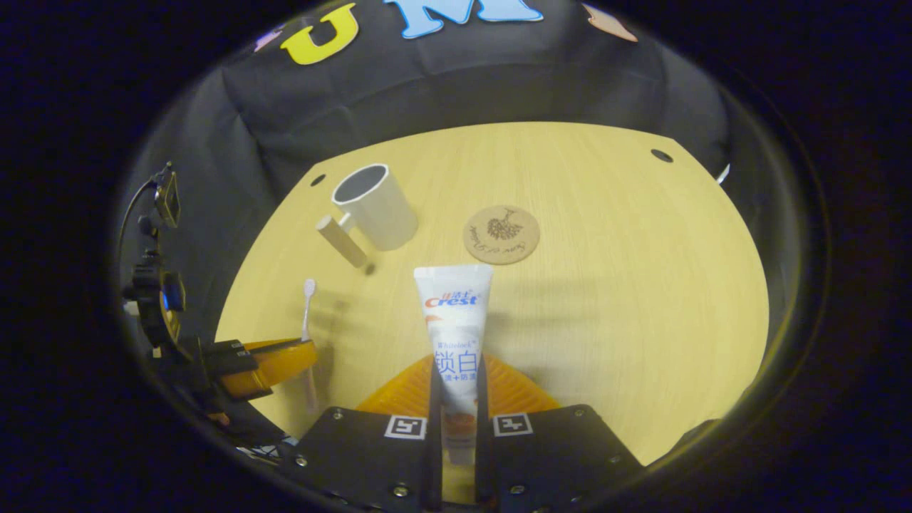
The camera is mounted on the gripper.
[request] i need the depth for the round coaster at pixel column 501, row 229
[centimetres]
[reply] 26 centimetres
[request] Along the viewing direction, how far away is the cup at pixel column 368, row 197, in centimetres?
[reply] 20 centimetres
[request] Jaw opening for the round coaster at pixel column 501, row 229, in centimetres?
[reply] 9 centimetres
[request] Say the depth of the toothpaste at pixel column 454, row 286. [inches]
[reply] 5 inches
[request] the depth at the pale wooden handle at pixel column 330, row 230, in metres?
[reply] 0.18 metres
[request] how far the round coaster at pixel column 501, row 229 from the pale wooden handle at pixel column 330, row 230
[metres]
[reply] 0.18 metres
